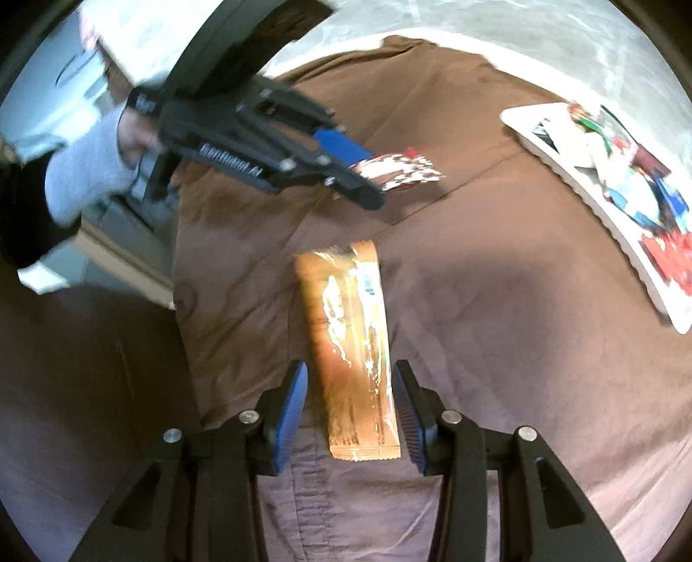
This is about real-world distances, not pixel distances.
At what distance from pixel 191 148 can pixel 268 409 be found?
0.429ft

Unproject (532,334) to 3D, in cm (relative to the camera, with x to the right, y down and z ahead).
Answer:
(12.2, 2.6, 14.1)

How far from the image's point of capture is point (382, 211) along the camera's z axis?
0.206m

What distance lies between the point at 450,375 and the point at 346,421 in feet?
0.229

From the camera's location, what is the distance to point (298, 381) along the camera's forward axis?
0.335 feet

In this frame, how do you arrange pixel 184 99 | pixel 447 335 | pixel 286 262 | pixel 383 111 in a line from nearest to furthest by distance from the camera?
pixel 184 99
pixel 447 335
pixel 286 262
pixel 383 111

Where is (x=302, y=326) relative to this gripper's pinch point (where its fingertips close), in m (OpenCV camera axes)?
(-0.034, -0.014, 0.056)

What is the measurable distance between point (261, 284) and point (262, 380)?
0.079m

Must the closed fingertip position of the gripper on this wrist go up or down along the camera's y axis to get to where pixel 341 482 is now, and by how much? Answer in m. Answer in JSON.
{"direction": "down", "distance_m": 0.085}

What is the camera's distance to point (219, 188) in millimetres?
282

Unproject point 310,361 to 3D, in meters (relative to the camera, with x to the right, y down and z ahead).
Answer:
(-0.026, 0.046, 0.174)

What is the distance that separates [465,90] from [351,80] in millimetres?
181

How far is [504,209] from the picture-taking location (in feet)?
0.586

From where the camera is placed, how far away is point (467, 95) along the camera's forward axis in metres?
0.246

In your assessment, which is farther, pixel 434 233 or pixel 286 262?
pixel 286 262

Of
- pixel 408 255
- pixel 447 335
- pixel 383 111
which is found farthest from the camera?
pixel 383 111

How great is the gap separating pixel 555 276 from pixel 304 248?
0.202m

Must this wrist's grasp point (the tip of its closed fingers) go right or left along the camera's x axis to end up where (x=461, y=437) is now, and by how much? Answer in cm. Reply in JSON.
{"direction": "right", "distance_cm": 3.2}

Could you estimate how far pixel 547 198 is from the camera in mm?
171

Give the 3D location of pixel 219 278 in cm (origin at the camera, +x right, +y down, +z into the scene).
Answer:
(-12.0, -1.5, 22.3)

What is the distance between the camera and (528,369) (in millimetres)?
134

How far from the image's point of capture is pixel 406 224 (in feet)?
0.642

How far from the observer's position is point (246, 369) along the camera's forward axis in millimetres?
182

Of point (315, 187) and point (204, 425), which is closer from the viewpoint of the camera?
point (204, 425)

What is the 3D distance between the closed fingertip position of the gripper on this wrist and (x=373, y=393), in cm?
2.3

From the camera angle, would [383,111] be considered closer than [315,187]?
No

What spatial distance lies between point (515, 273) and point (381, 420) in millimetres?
135
